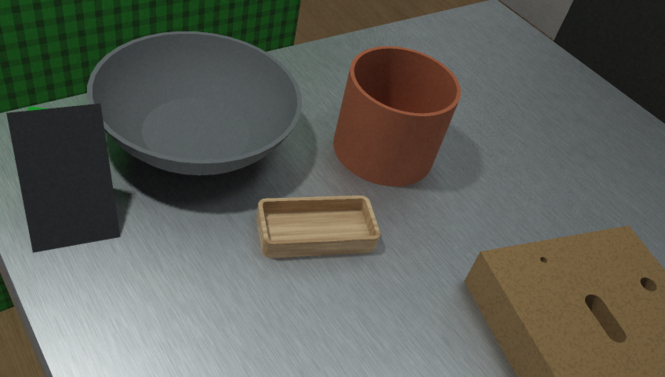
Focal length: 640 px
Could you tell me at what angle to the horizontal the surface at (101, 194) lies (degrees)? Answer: 58 deg.
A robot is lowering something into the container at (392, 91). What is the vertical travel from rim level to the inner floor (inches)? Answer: 2 in.
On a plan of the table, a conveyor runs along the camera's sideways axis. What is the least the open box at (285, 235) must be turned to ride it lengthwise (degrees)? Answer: 12 deg.
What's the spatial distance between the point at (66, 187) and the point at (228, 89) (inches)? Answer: 6 in.
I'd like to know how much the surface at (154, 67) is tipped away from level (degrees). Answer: 51 deg.
